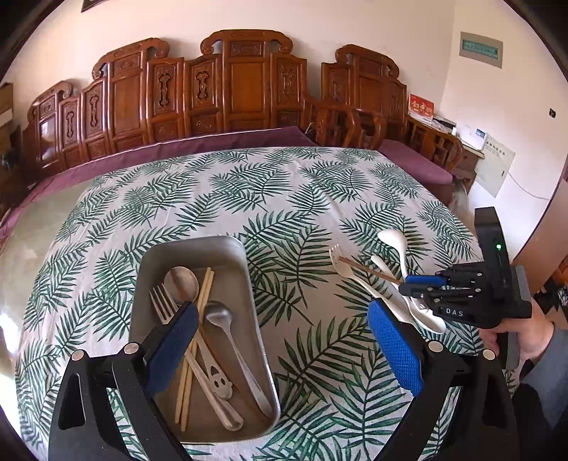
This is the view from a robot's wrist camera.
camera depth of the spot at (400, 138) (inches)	52.6
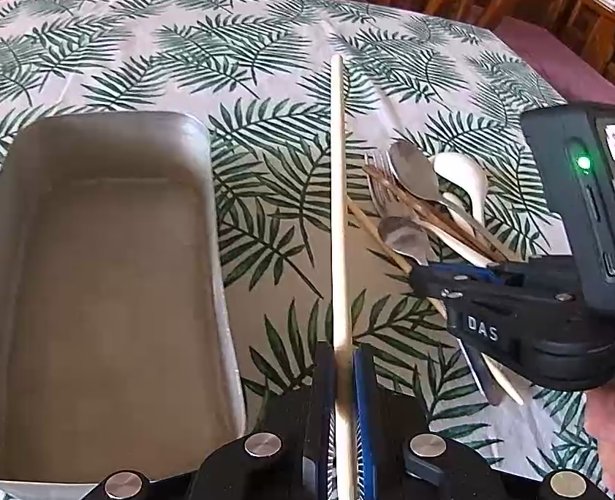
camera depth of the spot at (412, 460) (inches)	2.9
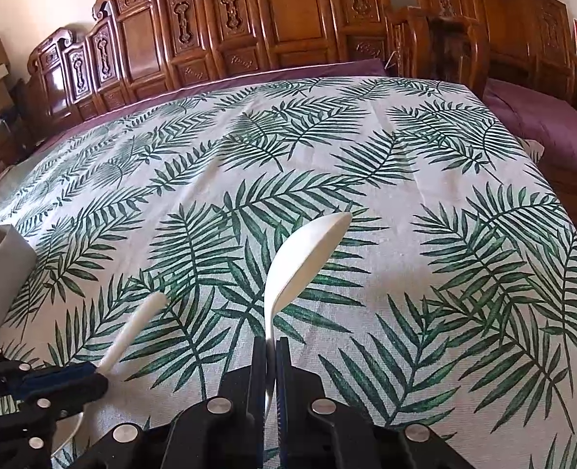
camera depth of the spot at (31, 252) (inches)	9.8
